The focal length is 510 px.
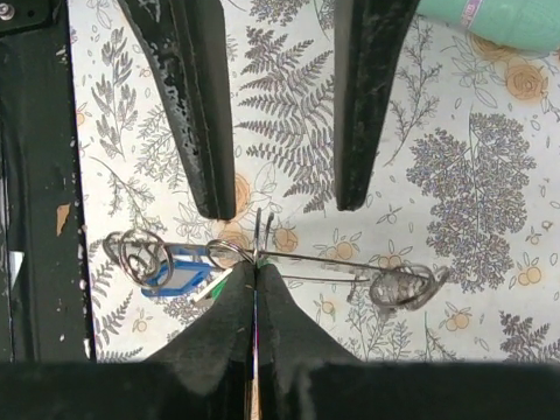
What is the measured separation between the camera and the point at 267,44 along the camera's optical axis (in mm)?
401

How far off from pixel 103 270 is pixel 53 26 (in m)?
0.21

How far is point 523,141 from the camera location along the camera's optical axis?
0.38 meters

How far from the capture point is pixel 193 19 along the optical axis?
3.64 inches

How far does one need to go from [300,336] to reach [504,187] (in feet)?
1.06

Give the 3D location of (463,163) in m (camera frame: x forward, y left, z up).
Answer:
(0.376, -0.134, 0.034)

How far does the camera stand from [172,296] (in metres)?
0.38

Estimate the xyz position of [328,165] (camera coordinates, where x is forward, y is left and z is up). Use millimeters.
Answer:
(383, -36, 34)

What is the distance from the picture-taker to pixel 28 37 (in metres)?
0.42

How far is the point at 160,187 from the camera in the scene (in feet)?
1.28

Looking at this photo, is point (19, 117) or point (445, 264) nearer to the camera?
point (445, 264)

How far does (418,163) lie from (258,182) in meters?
0.12

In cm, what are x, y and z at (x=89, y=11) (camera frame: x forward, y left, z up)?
(41.7, 16.1, 16.7)

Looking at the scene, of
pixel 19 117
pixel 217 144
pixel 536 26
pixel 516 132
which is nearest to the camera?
pixel 217 144

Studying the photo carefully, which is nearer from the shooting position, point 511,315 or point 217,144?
point 217,144

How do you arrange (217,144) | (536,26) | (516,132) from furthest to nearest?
(516,132) → (536,26) → (217,144)

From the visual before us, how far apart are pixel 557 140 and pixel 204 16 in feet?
1.15

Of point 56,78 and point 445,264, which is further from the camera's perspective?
point 56,78

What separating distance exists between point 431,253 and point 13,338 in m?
0.32

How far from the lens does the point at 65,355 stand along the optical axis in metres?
0.38

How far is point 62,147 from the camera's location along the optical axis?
1.314 feet

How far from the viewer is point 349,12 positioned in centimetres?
9.1
